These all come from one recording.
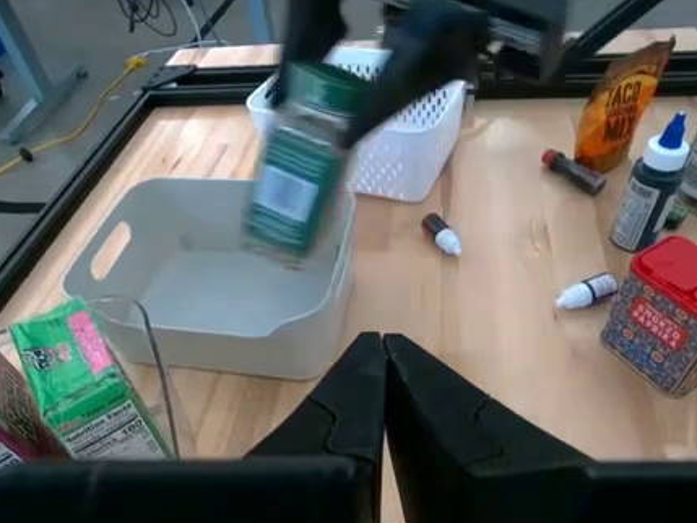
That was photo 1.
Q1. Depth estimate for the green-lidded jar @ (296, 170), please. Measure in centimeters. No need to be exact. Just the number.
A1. 27

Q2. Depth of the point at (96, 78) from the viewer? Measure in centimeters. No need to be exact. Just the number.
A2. 281

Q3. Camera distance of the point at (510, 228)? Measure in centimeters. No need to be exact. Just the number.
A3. 48

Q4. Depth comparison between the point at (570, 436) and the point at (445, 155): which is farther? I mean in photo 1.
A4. point at (445, 155)

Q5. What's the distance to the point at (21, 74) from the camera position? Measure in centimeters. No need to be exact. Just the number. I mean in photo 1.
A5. 254

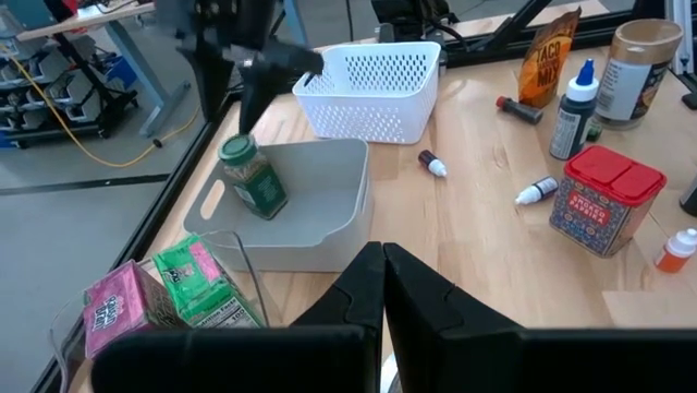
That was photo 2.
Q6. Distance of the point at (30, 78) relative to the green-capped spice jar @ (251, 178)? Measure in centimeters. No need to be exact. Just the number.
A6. 276

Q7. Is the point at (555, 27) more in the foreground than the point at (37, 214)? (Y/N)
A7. Y.

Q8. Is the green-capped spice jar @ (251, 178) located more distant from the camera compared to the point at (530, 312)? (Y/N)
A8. Y.

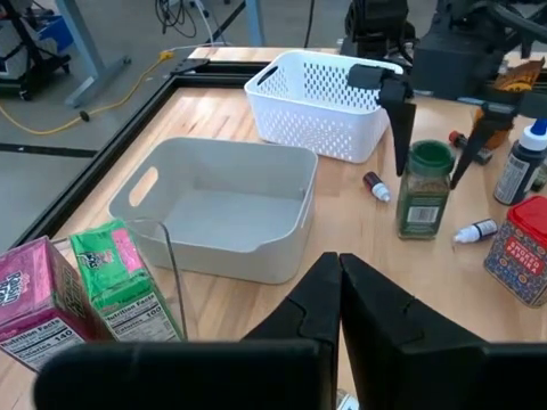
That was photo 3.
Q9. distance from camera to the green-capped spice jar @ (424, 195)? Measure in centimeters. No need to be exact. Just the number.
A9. 35

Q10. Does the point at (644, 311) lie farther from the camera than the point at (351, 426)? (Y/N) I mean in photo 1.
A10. Y.

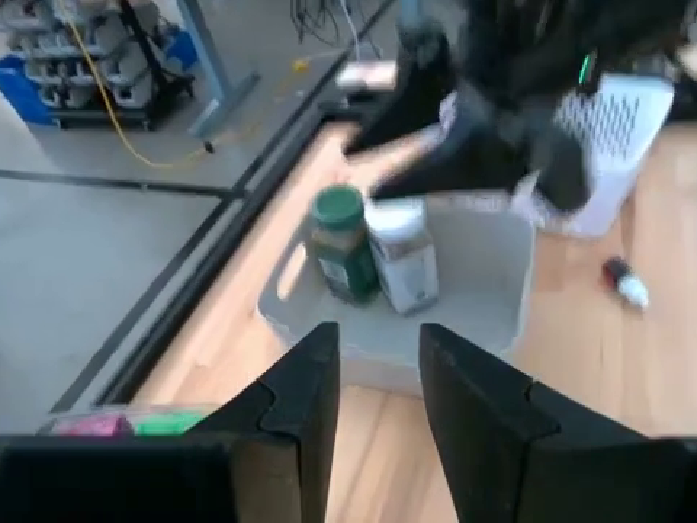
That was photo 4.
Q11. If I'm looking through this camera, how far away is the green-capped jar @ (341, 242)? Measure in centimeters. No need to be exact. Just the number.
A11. 38

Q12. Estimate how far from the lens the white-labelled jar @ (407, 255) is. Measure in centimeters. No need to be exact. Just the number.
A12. 37

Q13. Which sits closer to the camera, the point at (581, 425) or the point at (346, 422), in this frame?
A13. point at (581, 425)

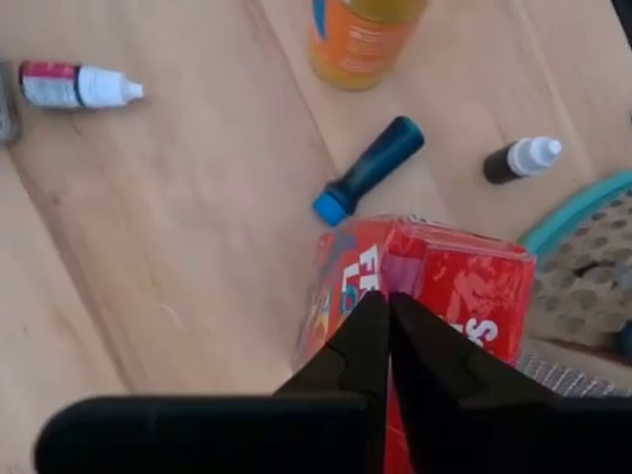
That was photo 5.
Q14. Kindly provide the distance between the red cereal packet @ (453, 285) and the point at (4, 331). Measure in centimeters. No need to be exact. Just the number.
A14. 20

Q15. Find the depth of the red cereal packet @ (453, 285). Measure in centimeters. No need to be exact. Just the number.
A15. 11

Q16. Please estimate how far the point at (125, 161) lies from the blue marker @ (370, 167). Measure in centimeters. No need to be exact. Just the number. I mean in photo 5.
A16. 12

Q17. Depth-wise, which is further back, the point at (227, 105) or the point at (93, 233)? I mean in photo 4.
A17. point at (227, 105)

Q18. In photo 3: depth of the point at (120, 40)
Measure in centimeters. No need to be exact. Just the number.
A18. 330

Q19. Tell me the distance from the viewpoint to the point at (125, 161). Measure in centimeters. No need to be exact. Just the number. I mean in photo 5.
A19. 21

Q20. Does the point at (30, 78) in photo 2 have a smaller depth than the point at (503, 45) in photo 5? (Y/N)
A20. N.

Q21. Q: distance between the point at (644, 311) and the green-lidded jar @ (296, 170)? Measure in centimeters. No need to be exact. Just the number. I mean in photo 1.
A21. 24

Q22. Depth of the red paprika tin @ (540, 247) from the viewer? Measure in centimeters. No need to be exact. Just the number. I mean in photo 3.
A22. 29

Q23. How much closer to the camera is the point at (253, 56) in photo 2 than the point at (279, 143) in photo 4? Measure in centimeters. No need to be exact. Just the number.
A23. 209

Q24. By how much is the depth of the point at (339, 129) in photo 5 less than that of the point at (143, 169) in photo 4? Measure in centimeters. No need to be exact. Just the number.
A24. 232

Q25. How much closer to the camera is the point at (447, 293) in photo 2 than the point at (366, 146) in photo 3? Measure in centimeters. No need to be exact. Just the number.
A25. 41

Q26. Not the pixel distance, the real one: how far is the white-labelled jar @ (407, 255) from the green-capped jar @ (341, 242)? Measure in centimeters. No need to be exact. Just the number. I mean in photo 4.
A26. 5

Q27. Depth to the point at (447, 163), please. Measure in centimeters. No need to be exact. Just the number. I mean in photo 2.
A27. 46

